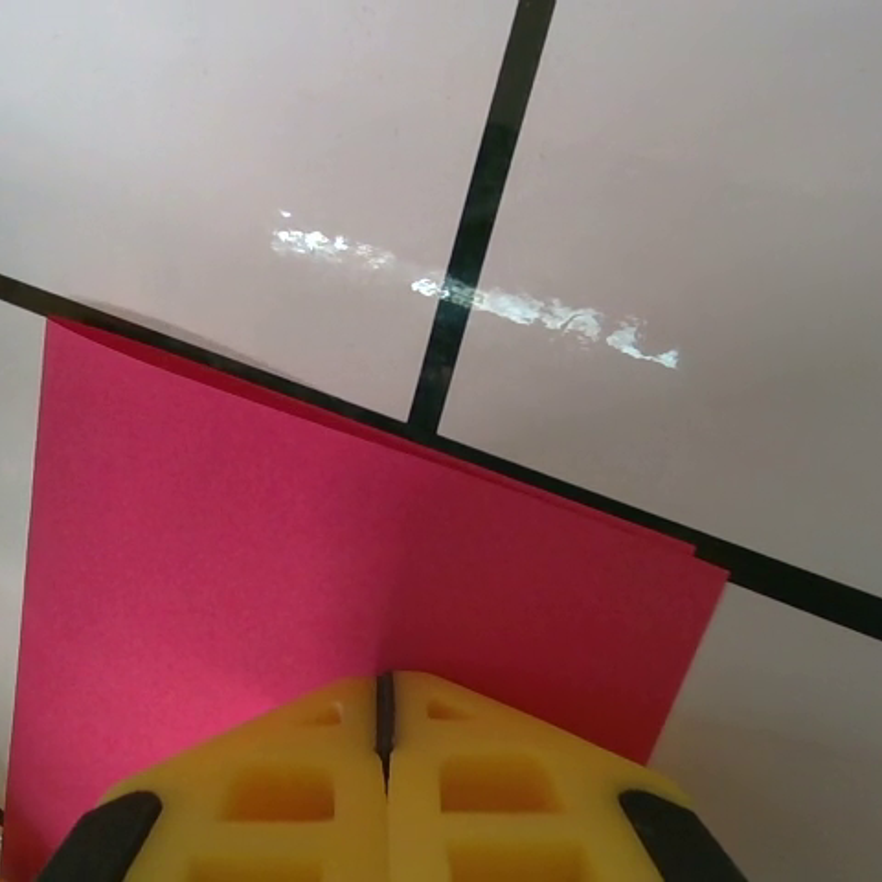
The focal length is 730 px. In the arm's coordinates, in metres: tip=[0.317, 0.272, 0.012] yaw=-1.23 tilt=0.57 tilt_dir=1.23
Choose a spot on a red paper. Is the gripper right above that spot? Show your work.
Red paper: at (243, 550)
Going straight down, the gripper lands at: (392, 710)
Gap right in the picture: about -0.021 m
Gap up in the picture: about 0.020 m
Picture right, in the arm's axes = (cos(yaw), sin(yaw)) = (cos(-1.23), sin(-1.23)) = (0.334, -0.942)
Picture up, in the arm's axes = (-sin(yaw), cos(yaw)) = (0.942, 0.334)
Move = gap right * picture right + gap up * picture up = -0.021 * (0.334, -0.942) + 0.020 * (0.942, 0.334) = (0.012, 0.026) m
Goal = tip + move = (0.317, 0.272) + (0.012, 0.026) = (0.329, 0.298) m
Distance to move = sqrt(0.012^2 + 0.026^2) = 0.029 m
Lined up (within 0.02 m)? 0.029 >= 0.02, so no
